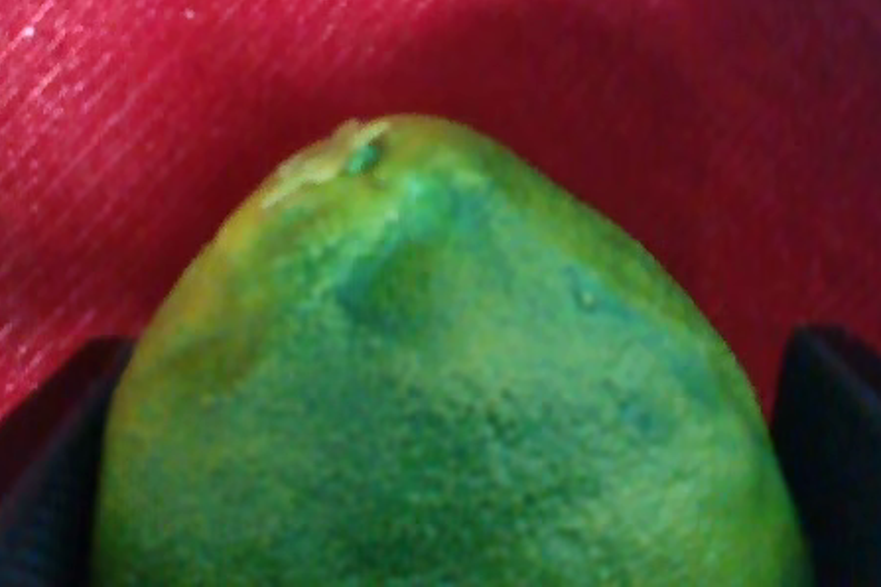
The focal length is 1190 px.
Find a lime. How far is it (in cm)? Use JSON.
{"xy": [446, 371], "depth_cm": 8.2}
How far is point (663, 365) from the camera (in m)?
0.087
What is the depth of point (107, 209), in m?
0.128
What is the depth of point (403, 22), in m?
0.126
